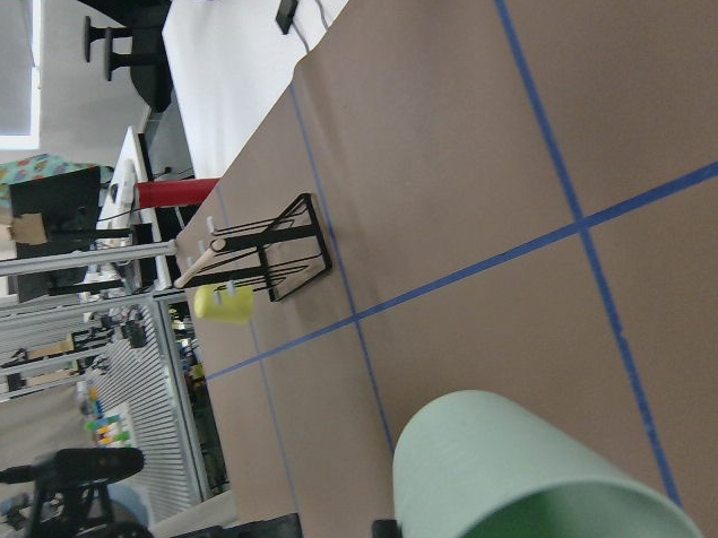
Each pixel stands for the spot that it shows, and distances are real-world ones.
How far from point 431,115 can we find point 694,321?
346 mm

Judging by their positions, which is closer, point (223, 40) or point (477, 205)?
point (477, 205)

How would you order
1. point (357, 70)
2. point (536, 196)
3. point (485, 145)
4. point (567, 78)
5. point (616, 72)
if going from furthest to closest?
point (357, 70) → point (485, 145) → point (536, 196) → point (567, 78) → point (616, 72)

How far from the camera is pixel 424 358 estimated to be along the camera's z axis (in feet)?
2.253

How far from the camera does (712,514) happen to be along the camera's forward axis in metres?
0.423

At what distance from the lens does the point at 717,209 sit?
387mm

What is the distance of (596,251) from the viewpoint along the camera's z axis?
0.469m

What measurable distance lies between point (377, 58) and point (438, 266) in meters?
0.279

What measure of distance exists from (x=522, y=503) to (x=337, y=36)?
0.688 meters

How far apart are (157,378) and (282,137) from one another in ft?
5.029

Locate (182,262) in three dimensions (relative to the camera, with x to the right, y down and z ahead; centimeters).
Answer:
(-49.7, -1.8, 146.9)

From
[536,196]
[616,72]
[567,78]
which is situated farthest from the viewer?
[536,196]

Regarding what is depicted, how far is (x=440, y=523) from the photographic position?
0.126 m

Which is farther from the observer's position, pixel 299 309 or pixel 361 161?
pixel 299 309

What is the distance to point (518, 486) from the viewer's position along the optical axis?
0.124 metres

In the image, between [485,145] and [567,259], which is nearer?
[567,259]

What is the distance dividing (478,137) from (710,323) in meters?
0.279

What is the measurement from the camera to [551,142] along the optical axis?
1.602 feet

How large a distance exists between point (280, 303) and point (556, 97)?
664 mm

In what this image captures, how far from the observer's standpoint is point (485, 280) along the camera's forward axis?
58.1cm

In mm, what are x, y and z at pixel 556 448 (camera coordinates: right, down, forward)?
(54, 49, 142)

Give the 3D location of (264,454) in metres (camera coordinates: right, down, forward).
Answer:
(-0.218, 0.428, 1.200)

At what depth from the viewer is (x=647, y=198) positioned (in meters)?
0.427
